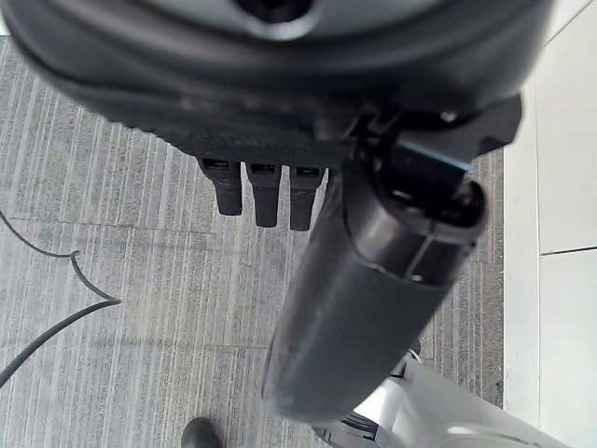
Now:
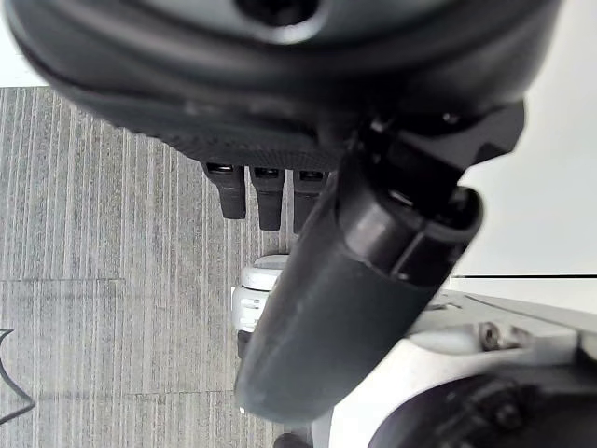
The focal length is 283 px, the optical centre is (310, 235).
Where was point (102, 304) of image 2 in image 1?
[192, 256]
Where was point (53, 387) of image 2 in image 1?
[136, 333]
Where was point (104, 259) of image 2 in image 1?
[197, 213]
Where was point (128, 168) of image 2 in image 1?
hidden
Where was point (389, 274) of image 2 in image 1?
on the gripper
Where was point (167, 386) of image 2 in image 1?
[247, 341]
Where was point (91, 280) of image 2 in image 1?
[184, 232]
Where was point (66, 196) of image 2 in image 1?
[166, 151]
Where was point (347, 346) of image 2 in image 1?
on the gripper
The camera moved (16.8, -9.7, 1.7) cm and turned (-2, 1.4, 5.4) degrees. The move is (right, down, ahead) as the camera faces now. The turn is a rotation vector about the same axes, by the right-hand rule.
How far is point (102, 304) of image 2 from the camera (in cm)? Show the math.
Match in image 1: (192, 256)
Lens distortion: small
Corrected for the turn = (192, 256) rotated by (2, -1.4, -5.4) degrees = (186, 258)
Parallax in x = 186 - 102 = 84 px
Pixels from centre = 186 - 310 = -124 px
Depth = (focal length × move right - pixels from centre × move ahead) / parallax = (283 × 16.8 - (-124) × 1.7) / 84 = (4754.4 - (-210.8)) / 84 = 4965.2 / 84 = 59.1 cm
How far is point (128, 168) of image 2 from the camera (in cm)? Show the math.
Match in image 1: hidden, so can't triangulate
Depth by eye ≈ 63.4 cm
